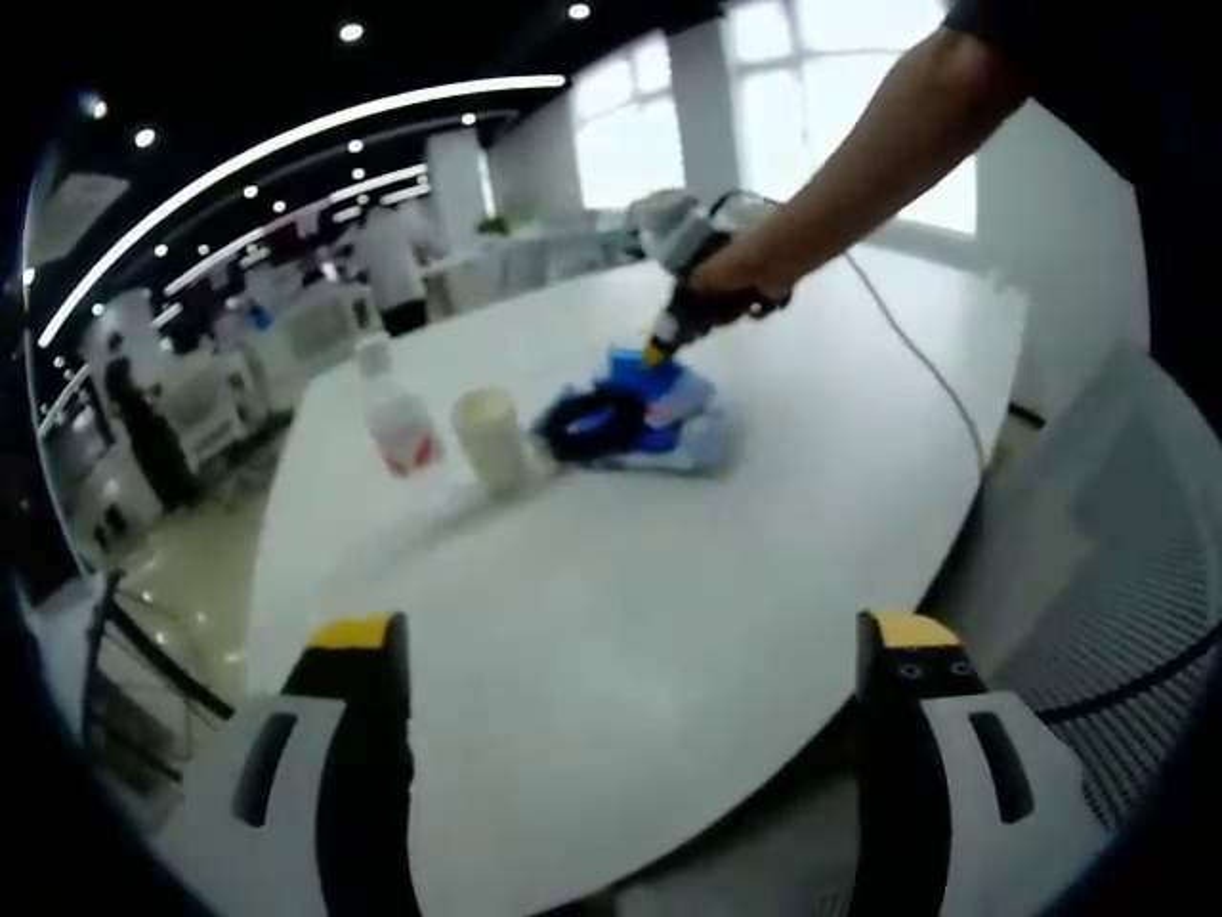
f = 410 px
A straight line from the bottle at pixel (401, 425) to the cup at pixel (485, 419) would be 2.9 inches long.
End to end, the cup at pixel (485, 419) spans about 4.2 inches.
